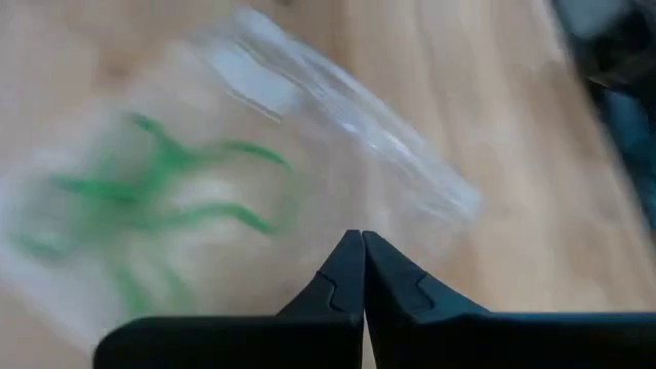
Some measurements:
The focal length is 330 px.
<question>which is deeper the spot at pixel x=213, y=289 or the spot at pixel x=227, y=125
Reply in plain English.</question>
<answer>The spot at pixel x=227, y=125 lies farther out.</answer>
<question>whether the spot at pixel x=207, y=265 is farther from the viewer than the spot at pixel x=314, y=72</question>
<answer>No.</answer>
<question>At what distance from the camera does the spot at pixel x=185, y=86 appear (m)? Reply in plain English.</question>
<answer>0.157 meters or so.</answer>
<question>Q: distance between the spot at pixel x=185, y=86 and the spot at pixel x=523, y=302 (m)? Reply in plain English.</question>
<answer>Best guess: 0.203 meters.</answer>
